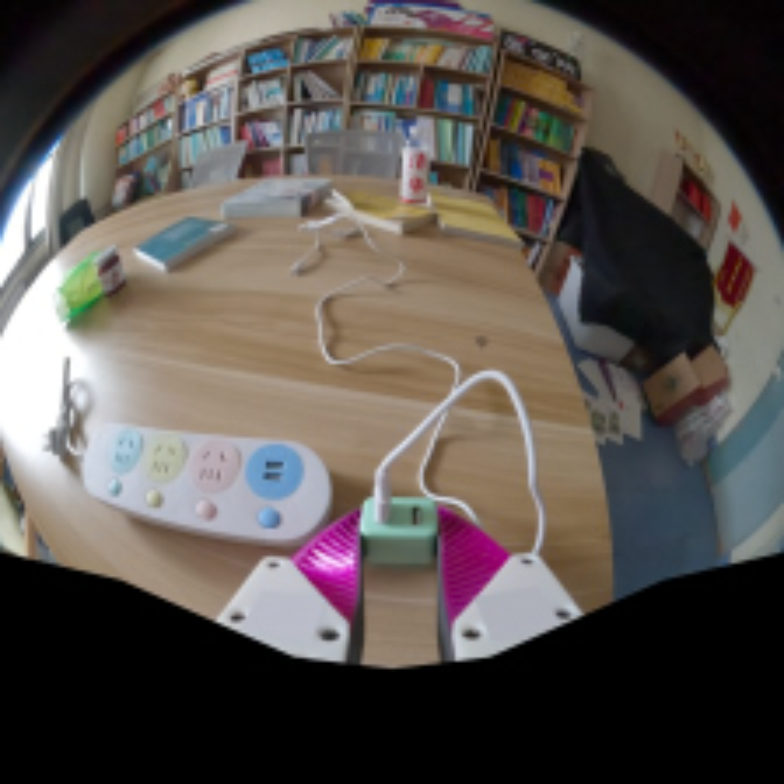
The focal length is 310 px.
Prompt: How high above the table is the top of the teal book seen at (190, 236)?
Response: Its top is 2.0 centimetres up.

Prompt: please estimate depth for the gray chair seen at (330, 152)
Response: It's roughly 109.4 centimetres from the lens.

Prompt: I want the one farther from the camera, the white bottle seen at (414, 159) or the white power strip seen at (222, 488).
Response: That's the white bottle.

